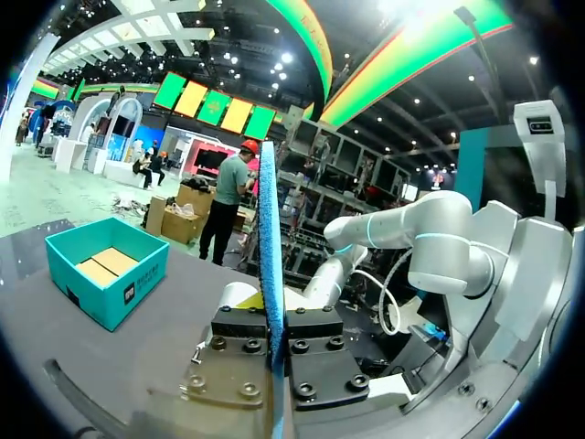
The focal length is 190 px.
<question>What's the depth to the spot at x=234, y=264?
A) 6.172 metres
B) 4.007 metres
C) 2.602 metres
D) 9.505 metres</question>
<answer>C)</answer>
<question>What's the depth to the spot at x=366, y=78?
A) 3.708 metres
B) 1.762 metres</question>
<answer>A)</answer>
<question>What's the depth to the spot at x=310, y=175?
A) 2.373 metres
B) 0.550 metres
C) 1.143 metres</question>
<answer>A)</answer>
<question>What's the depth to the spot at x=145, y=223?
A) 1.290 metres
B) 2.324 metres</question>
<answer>B)</answer>
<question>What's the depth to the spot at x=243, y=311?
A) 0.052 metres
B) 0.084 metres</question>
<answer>B)</answer>
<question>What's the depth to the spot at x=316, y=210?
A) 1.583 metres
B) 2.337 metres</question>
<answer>B)</answer>
